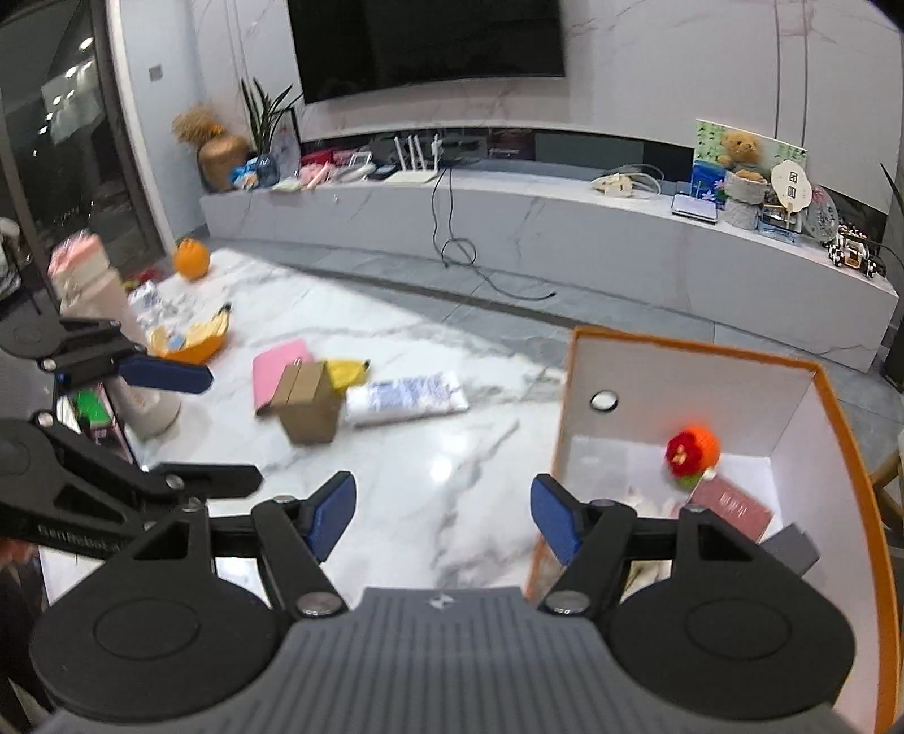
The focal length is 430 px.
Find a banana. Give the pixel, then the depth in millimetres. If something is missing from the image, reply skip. x=198, y=339, 535 mm
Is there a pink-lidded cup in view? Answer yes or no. Yes
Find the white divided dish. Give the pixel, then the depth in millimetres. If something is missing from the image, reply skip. skip
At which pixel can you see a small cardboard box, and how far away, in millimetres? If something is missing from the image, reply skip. x=311, y=404, 360 mm
